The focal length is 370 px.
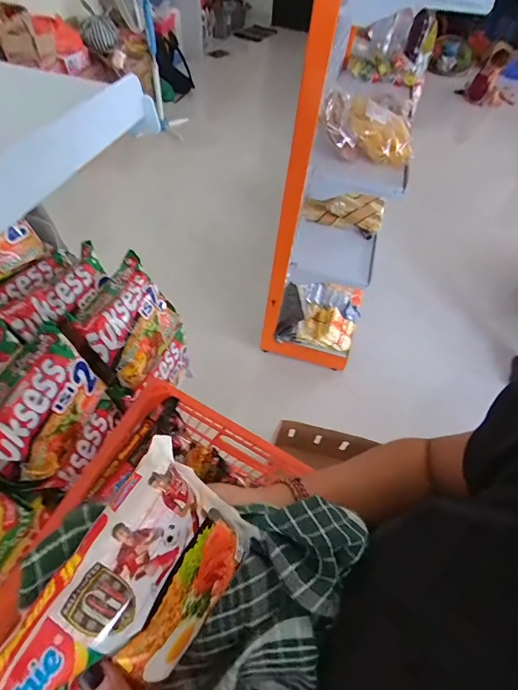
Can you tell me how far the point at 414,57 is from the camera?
4.773 feet

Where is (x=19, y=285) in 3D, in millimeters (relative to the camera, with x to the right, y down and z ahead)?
(-290, -72, 444)

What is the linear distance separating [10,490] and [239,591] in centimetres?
26.4

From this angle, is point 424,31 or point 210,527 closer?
point 210,527

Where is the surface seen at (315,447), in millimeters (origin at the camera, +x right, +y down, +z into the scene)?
(212, 383, 1369)

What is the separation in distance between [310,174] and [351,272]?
1.932ft

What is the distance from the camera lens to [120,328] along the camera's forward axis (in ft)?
1.399

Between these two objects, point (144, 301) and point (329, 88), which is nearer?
point (144, 301)

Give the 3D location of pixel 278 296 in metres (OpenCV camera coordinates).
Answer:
(0.076, -0.194, 1.449)

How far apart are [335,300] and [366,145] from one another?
28.53 inches

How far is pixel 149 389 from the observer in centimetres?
40.2

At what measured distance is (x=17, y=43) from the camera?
72.15 inches

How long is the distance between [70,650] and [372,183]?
1131 millimetres

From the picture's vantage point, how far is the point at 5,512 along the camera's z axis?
13.49 inches

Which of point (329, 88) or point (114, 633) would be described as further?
point (329, 88)

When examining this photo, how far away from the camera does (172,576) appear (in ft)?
0.567

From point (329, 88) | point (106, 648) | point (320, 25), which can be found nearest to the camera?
point (106, 648)

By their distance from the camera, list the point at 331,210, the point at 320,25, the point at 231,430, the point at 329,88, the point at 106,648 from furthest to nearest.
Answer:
1. the point at 331,210
2. the point at 329,88
3. the point at 320,25
4. the point at 231,430
5. the point at 106,648

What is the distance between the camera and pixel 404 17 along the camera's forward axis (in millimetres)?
1370

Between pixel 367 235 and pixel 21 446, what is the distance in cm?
130.3

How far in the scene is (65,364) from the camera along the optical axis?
38.0cm

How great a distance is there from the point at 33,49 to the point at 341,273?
1.957m

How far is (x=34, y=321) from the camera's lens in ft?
1.364
